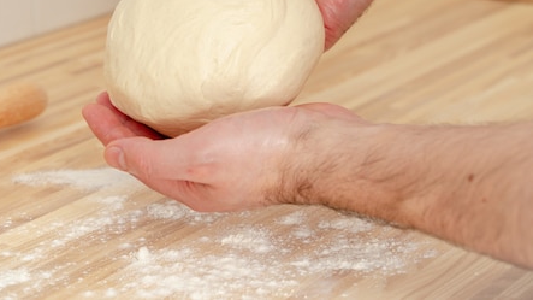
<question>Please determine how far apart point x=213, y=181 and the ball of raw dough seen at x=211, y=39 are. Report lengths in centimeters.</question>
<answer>14.4 centimeters</answer>
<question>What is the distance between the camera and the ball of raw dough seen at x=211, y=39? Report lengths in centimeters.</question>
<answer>143.8 centimeters</answer>
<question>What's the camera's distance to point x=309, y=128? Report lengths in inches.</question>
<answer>53.1 inches</answer>
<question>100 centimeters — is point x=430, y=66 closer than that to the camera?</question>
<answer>No</answer>
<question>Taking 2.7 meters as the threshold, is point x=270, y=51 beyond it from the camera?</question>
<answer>No</answer>
